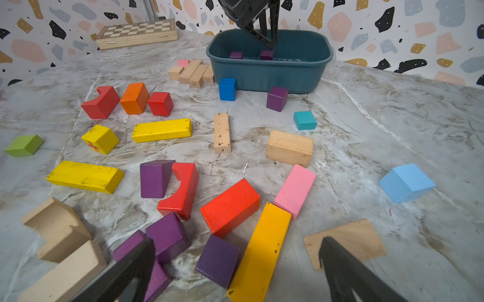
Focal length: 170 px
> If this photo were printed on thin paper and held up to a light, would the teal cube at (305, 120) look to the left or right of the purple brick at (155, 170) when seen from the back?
left
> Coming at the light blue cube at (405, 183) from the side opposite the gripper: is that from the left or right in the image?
right
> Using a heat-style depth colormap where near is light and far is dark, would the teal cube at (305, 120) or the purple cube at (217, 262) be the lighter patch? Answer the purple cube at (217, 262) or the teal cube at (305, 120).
the purple cube
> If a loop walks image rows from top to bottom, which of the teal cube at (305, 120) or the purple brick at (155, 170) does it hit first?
the teal cube
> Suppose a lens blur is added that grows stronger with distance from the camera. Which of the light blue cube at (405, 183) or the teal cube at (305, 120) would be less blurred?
the light blue cube
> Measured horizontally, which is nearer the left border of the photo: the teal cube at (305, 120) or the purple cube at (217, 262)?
the purple cube
